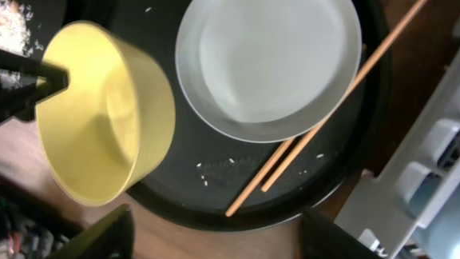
Is there more horizontal room between the yellow bowl located at (106, 121) and the left edge of the photo than between it and the right edge? No
After a quarter turn to the left, which edge would the yellow bowl located at (106, 121) be closer to, the top or bottom? Bottom
